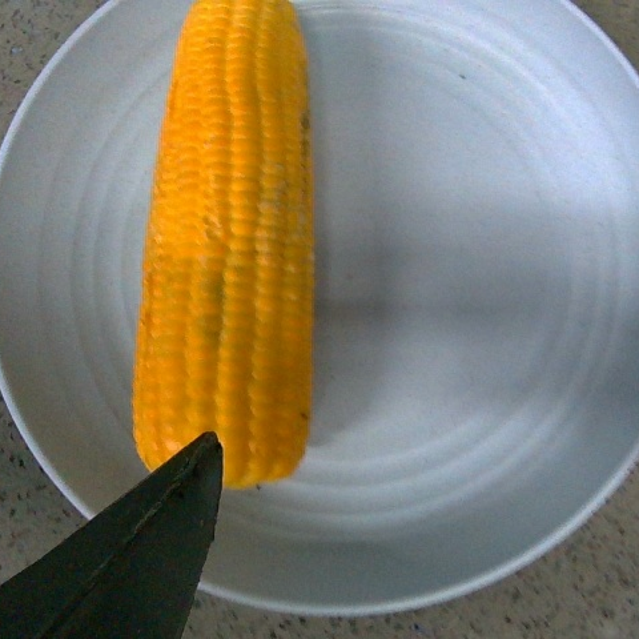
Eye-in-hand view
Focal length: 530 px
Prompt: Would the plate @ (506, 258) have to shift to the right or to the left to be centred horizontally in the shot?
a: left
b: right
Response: a: left

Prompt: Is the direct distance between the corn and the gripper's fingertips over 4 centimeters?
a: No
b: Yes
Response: b: Yes

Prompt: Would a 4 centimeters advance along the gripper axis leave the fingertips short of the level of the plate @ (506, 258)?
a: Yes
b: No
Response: a: Yes

